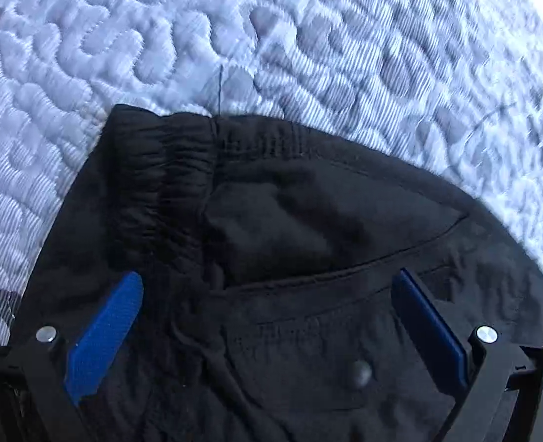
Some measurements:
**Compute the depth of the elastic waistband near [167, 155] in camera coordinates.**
114 millimetres

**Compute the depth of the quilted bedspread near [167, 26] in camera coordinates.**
111 millimetres

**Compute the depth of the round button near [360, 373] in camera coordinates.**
134 millimetres

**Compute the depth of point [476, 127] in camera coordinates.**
147 millimetres

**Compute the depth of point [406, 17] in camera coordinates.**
135 millimetres

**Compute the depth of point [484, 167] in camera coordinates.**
149 millimetres

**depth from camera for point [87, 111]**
106 millimetres

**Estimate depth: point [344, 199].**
128 millimetres

